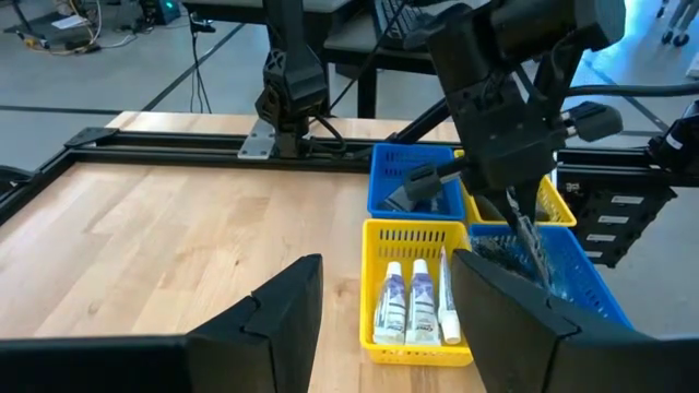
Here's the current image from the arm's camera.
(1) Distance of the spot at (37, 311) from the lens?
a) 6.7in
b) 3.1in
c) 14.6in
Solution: c
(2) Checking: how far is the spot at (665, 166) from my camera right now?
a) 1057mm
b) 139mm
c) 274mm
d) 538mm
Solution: d
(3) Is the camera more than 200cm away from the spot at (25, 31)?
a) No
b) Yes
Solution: b
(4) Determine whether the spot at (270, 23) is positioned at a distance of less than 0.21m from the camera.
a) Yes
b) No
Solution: b
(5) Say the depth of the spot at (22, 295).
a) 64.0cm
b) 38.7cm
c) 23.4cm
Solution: b
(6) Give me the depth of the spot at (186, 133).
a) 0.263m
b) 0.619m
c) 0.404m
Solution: b
